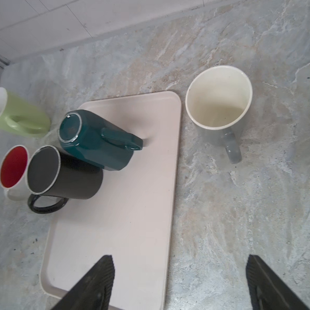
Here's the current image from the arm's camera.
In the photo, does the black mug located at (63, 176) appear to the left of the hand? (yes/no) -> Yes
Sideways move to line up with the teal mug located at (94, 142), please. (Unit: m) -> Should be 0.139 meters to the left.
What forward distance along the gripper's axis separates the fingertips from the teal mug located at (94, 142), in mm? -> It's 202 millimeters.
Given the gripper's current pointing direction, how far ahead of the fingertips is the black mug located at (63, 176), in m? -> 0.191 meters or so.
